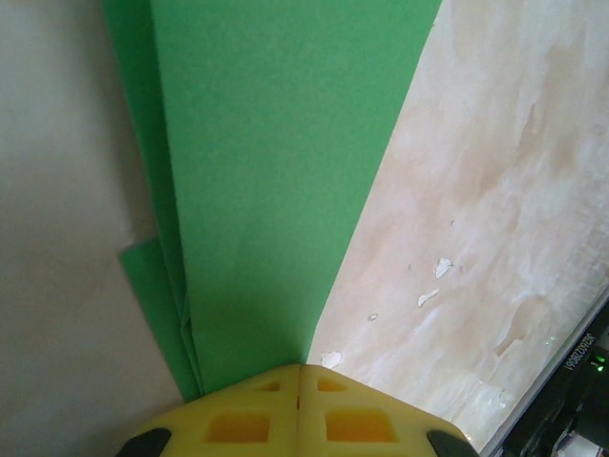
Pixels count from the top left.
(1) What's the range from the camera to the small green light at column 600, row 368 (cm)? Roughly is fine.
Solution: About 29 cm.
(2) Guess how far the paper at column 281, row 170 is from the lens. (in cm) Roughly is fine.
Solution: About 7 cm.
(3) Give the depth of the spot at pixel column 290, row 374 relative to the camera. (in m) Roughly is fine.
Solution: About 0.08 m.
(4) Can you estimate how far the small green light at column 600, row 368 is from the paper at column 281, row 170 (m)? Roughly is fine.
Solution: About 0.33 m.
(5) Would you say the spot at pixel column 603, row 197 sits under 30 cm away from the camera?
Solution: Yes.
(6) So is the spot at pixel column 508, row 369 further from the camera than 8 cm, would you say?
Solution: Yes.
